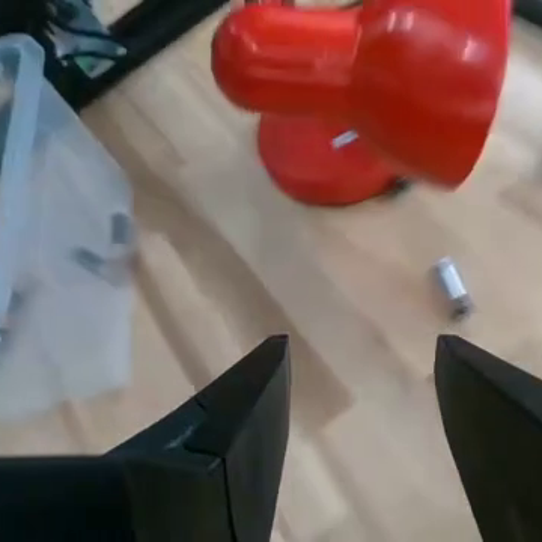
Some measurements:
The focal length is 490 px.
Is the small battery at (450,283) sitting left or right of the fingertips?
right
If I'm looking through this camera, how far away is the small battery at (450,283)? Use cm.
34
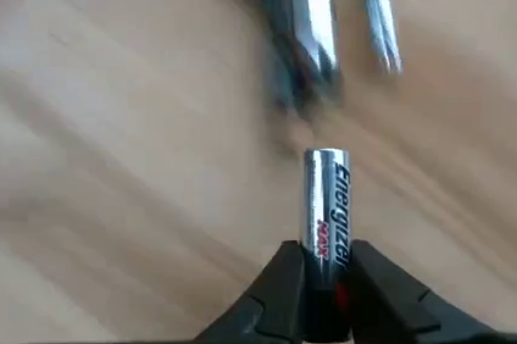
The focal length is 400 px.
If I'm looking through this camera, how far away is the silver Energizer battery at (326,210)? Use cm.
10
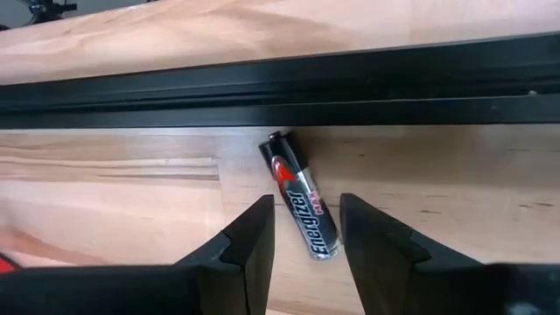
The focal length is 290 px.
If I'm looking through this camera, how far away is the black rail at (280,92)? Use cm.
8
